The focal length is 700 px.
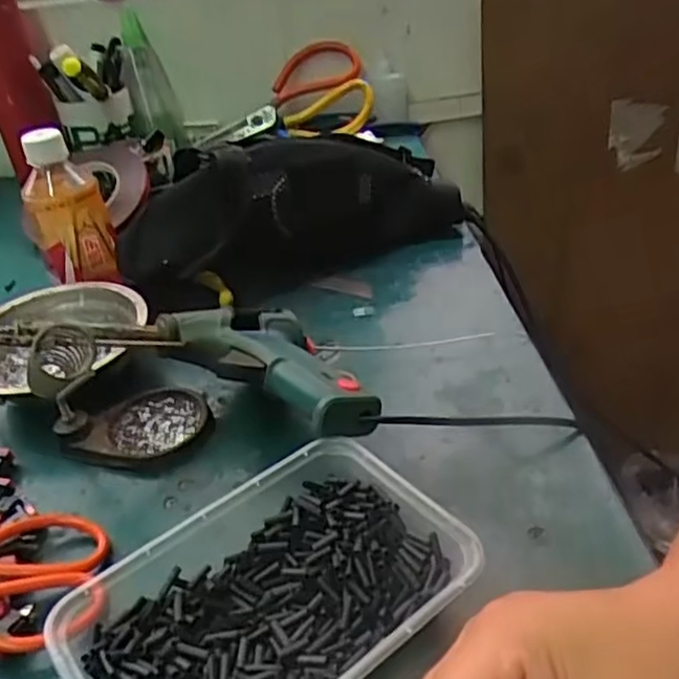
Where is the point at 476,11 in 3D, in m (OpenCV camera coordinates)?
(0.144, -0.345, 0.730)

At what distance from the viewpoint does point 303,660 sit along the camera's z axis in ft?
0.965

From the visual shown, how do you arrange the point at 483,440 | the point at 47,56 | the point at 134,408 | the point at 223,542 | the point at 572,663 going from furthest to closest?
1. the point at 47,56
2. the point at 134,408
3. the point at 483,440
4. the point at 223,542
5. the point at 572,663

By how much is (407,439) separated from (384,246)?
0.719 ft

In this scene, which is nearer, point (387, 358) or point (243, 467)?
point (243, 467)

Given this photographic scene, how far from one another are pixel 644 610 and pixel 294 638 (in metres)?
0.153

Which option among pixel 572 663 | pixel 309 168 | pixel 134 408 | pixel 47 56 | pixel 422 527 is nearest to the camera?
pixel 572 663

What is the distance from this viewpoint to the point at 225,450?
0.422 meters

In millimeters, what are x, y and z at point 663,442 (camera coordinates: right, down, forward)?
(481, 153, 1032)

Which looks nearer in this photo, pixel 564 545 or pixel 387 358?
pixel 564 545

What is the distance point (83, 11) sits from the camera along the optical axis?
718mm

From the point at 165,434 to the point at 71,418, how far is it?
0.057 meters

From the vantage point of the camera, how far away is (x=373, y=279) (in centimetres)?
55.6

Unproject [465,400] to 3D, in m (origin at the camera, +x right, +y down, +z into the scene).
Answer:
(0.079, 0.038, 0.436)

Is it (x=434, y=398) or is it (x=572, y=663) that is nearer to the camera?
(x=572, y=663)

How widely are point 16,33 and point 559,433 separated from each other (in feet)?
2.192

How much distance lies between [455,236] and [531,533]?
1.029ft

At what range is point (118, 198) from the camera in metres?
0.672

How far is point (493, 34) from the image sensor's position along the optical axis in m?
0.685

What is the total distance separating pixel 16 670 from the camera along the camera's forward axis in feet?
1.050

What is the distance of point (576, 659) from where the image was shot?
199mm

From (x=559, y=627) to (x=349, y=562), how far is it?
133 mm

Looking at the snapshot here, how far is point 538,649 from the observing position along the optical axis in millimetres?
200
